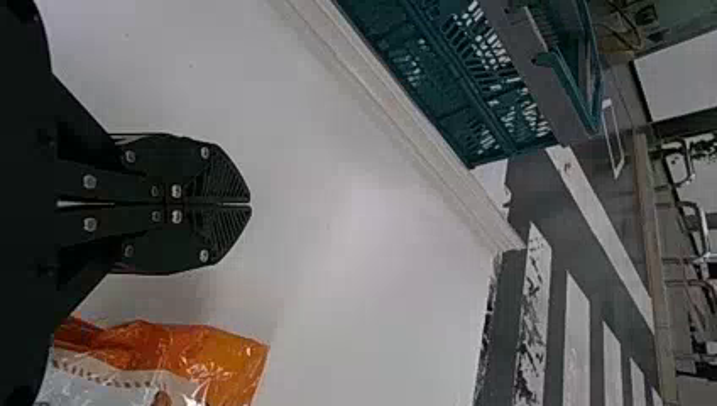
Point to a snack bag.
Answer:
[215, 362]

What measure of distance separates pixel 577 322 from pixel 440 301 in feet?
10.222

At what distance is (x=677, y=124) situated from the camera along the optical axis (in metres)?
7.827

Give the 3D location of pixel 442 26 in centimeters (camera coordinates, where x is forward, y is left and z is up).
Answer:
(34.6, -7.4, 16.6)

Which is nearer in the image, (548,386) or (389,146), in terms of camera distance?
(389,146)

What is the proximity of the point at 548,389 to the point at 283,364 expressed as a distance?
8.658 feet

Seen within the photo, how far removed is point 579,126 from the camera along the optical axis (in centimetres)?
37.9

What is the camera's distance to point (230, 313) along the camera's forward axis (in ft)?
0.786

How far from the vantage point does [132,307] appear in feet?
0.661

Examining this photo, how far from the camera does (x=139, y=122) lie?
0.720 feet

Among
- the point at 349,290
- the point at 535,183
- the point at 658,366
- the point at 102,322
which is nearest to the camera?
the point at 102,322

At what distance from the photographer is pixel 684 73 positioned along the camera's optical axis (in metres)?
7.042

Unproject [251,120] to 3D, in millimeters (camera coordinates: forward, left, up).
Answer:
(277, 85, 61)

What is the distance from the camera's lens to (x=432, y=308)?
0.392 metres

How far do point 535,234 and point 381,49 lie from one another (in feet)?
8.417

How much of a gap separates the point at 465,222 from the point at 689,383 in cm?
636.1

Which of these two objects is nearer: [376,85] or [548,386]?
[376,85]

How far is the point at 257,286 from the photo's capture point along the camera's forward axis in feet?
0.842
